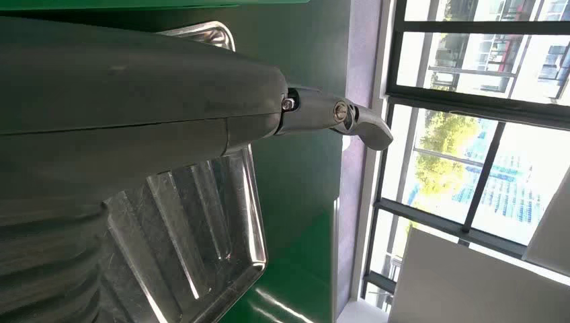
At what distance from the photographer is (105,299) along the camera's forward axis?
25.5cm
